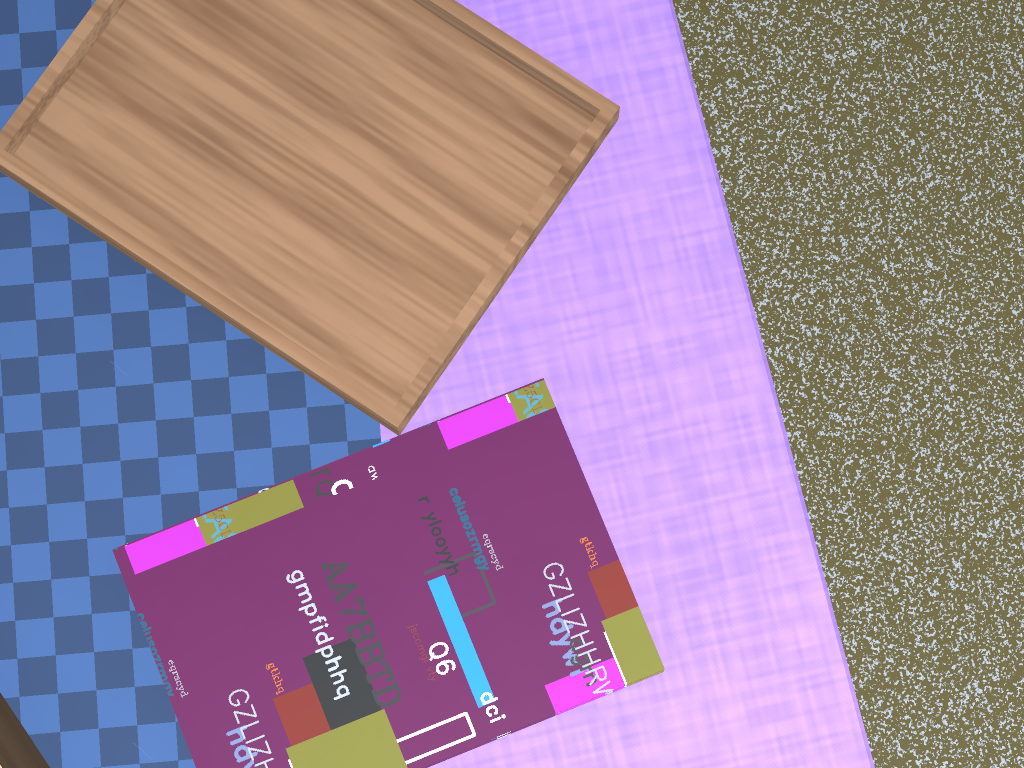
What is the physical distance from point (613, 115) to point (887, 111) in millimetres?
919

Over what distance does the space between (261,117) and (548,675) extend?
28.0 centimetres

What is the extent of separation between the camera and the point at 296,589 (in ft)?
4.570

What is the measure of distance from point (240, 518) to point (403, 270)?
0.432 ft

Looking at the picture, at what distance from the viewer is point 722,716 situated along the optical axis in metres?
1.391

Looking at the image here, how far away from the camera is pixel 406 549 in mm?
1397

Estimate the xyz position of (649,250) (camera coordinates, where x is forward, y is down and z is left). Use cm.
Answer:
(143.3, -5.9, -6.1)

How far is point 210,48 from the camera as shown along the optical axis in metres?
1.449

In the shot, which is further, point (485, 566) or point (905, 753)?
point (905, 753)

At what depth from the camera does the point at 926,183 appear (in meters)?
2.303

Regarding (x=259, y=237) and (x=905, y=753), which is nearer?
(x=259, y=237)

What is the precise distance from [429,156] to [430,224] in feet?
0.102

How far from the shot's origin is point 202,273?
1.428m

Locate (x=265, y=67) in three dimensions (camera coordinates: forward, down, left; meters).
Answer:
(1.447, -0.141, 0.110)

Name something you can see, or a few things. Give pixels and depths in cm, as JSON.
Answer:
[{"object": "book", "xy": [393, 600], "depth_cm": 139.2}]

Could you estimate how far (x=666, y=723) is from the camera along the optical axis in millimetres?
1390

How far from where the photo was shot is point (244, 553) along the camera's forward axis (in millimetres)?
1396
